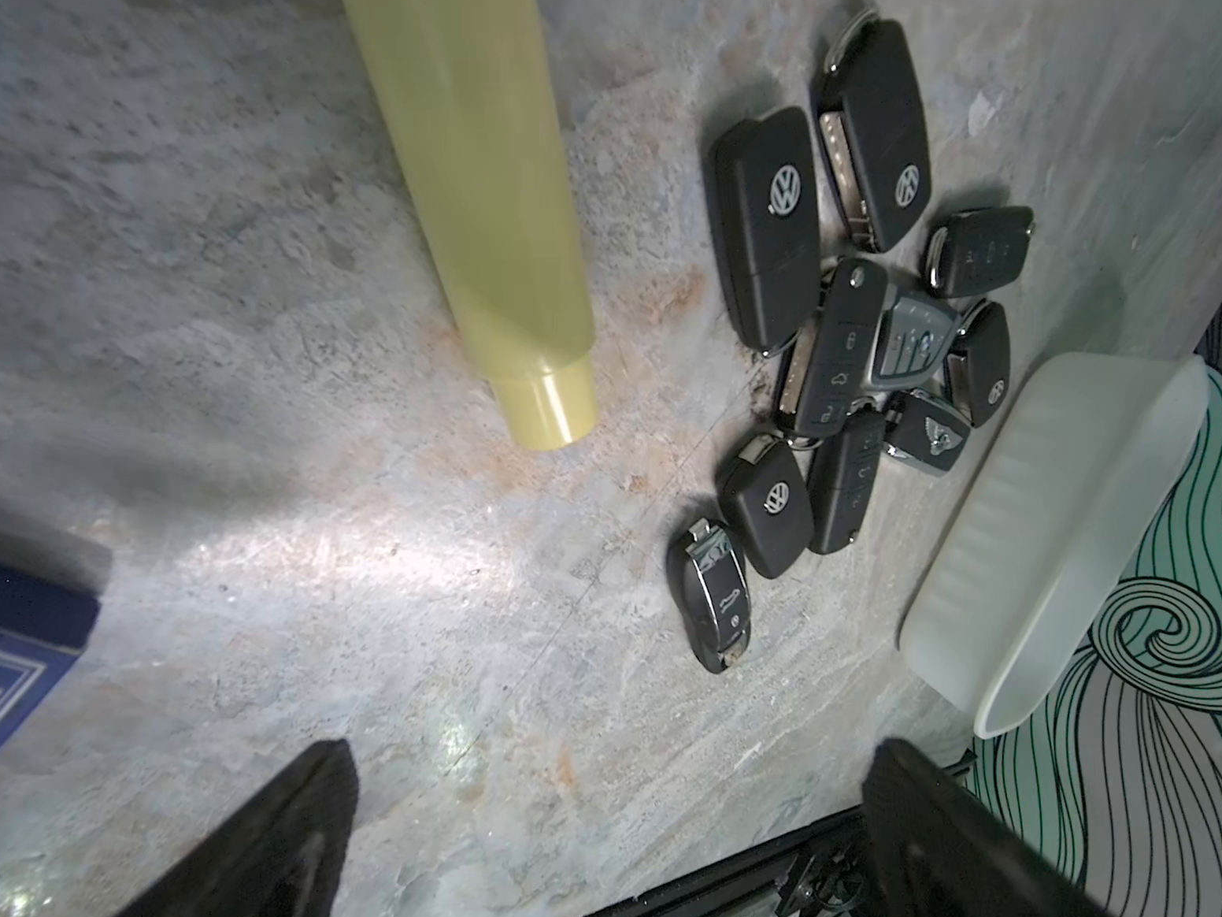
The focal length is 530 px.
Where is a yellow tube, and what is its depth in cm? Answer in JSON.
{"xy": [449, 38], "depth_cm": 8.6}
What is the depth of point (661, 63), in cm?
13.7
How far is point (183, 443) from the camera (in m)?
0.110
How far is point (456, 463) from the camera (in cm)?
14.5
